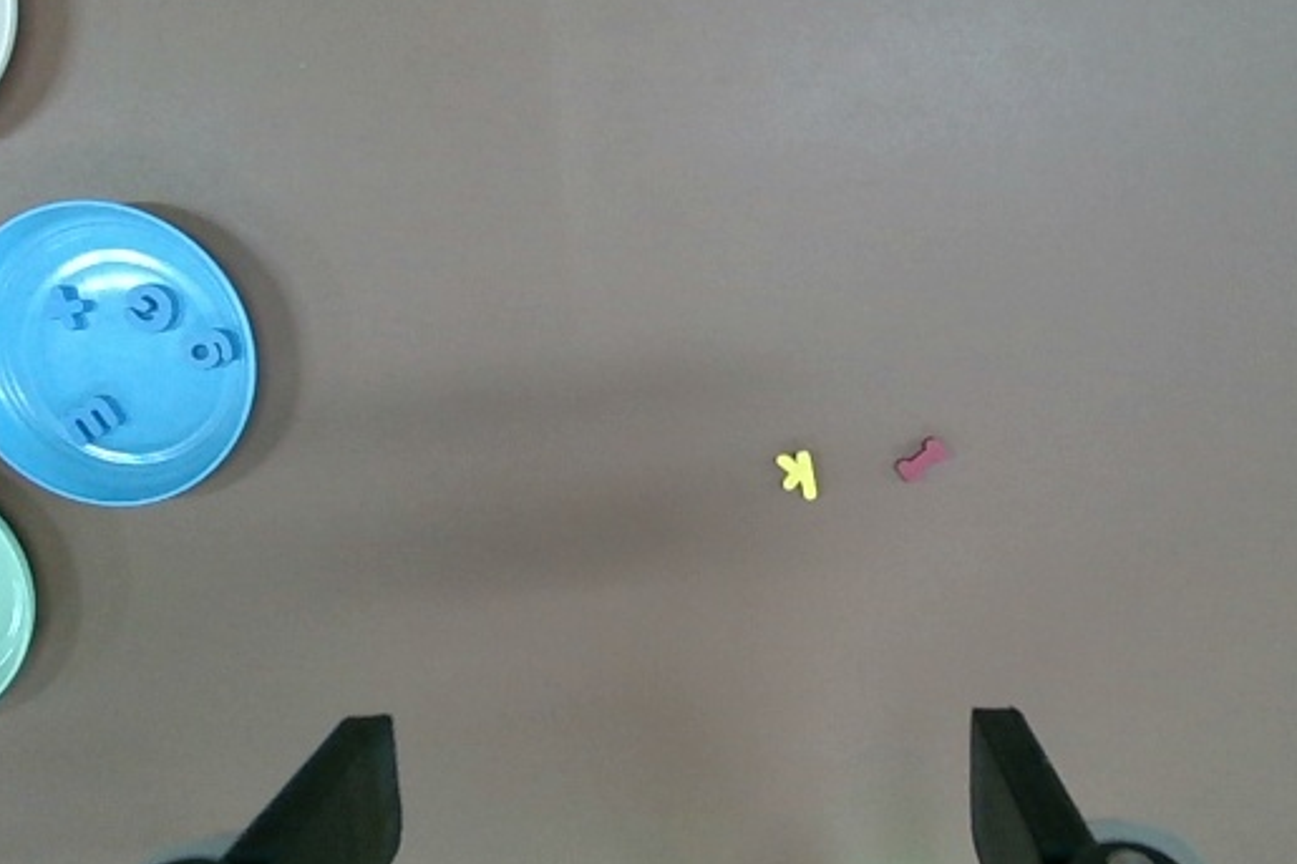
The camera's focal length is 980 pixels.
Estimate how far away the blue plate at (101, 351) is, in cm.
64.4
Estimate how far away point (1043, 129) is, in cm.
60.9
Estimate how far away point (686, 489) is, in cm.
65.6
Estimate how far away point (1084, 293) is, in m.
0.627
